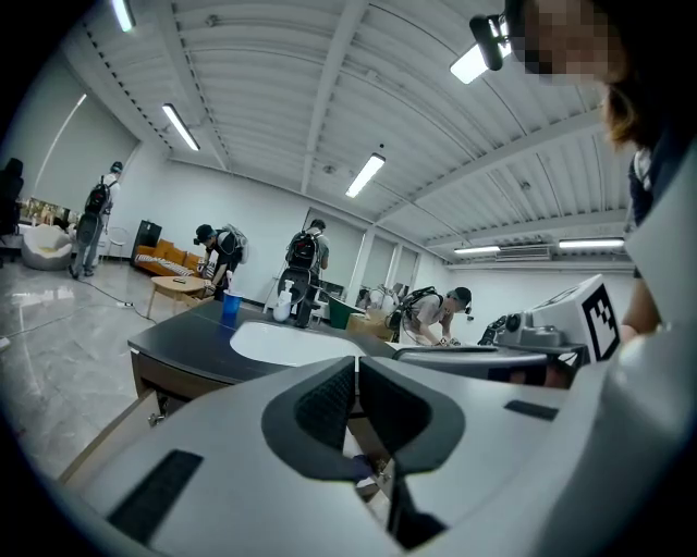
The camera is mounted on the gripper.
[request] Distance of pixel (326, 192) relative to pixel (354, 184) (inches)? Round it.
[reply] Close to 54 inches.
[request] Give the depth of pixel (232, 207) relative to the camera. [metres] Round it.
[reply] Approximately 3.01 metres.
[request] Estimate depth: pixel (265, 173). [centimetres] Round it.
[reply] Roughly 308 centimetres from the viewpoint.
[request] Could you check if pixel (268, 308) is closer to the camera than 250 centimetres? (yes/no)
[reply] No.
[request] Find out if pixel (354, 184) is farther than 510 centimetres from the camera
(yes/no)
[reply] No.
